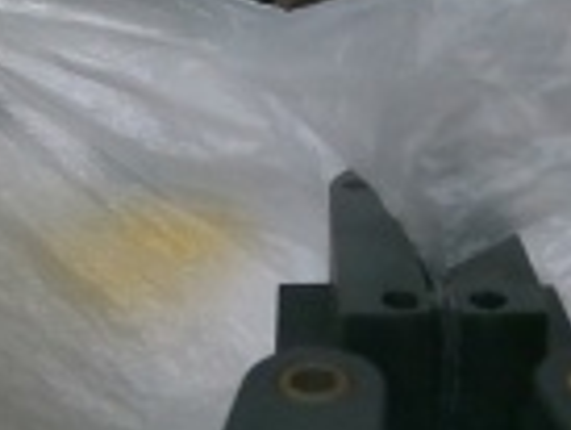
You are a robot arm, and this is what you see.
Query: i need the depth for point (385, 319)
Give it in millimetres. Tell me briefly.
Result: Maybe 80 millimetres.
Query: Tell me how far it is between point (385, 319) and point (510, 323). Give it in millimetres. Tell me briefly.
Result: About 11 millimetres apart.
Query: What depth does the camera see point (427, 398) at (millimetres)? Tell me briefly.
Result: Somewhere near 81 millimetres.
